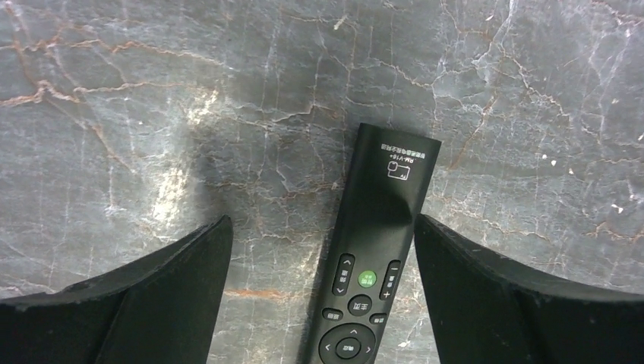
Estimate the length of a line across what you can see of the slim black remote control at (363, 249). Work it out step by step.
Real size ≈ 3.7 cm
Edge pixels: (332, 241), (405, 260)
Apparent size = √((405 - 332)² + (260 - 241)²) = 75 px
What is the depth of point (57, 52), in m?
0.125
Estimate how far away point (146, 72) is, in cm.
13.2
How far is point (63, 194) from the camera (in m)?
0.138
